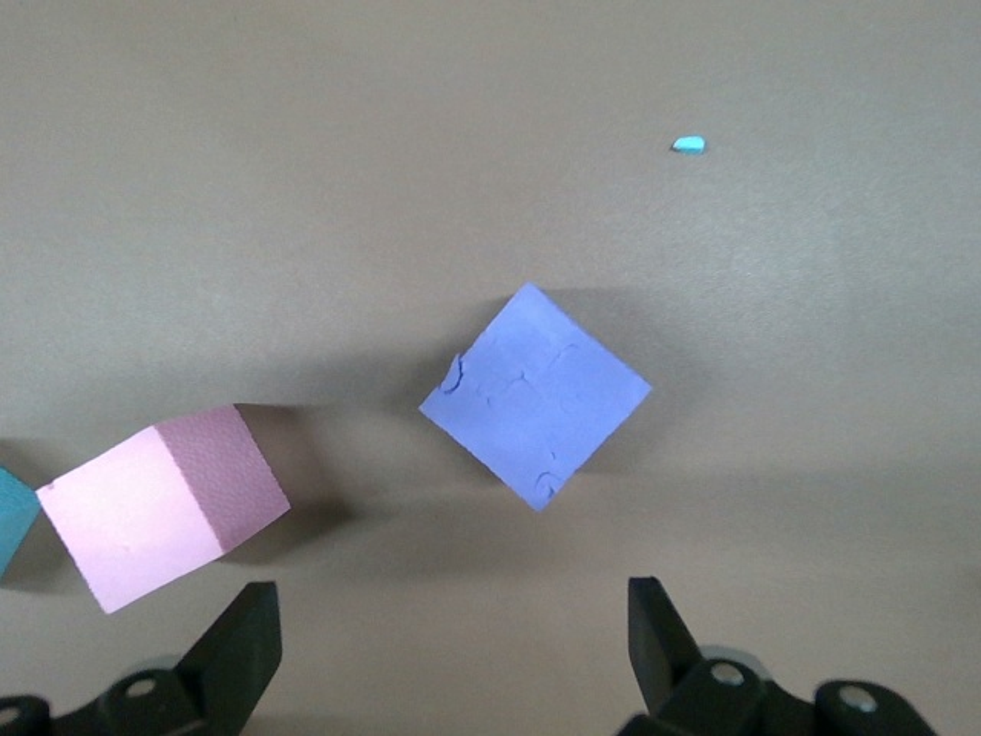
Taking error as where the robot ended minus where it should be, in image x increasing rightward: if it should be at the pink block at pixel 181,491 but ended at the blue block at pixel 537,394, is the error negative or positive? positive
Horizontally speaking, is the blue block at pixel 537,394 between the pink block at pixel 181,491 and the right edge of the image? yes
